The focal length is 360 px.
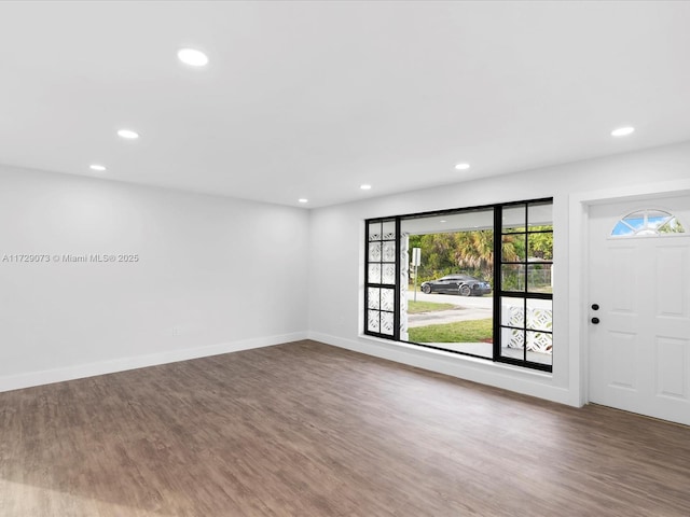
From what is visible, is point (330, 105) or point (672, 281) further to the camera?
point (672, 281)

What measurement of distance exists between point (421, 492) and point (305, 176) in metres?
3.49

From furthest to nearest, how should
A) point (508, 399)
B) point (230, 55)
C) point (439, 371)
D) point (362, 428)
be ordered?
point (439, 371) → point (508, 399) → point (362, 428) → point (230, 55)

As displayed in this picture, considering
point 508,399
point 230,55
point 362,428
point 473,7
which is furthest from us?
point 508,399

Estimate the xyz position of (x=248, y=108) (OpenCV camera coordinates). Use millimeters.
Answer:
(-697, -1086, 2582)

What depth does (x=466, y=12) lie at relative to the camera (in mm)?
1579

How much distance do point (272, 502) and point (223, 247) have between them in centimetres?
438

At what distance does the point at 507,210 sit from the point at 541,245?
0.60 meters

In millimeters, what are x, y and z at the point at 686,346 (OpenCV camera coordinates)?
(3127, 805, 3277)

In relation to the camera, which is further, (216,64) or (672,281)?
(672,281)

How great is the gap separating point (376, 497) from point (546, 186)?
3.53 m

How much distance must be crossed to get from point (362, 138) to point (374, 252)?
3.14 m

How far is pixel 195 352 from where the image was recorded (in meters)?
5.59

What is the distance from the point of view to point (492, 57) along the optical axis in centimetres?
191

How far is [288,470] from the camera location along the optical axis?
2559 mm

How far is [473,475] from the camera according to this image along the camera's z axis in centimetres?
250

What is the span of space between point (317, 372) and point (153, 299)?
2.61 m

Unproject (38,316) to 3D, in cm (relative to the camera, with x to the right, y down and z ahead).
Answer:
(-373, 70, 435)

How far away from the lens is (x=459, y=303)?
10828mm

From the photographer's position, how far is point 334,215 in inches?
259

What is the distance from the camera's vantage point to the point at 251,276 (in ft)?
20.6

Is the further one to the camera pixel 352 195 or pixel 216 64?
pixel 352 195

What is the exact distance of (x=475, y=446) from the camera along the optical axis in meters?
2.90
